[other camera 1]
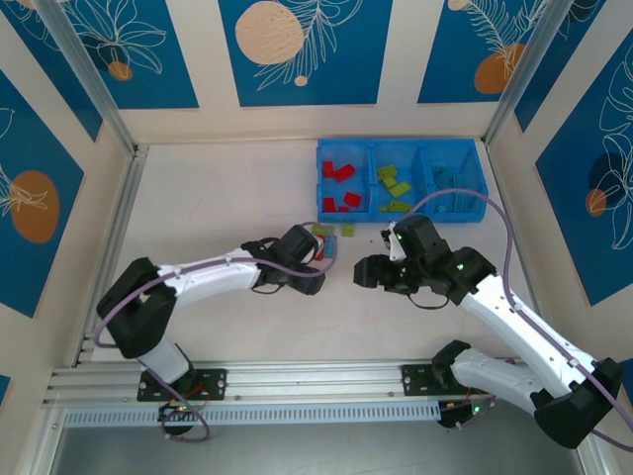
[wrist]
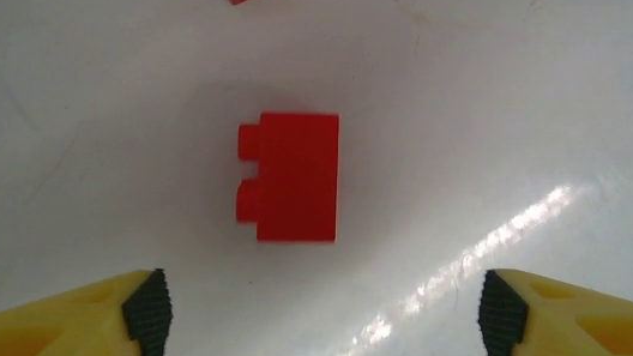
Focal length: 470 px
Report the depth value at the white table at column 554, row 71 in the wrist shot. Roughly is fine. Roughly 6 inches
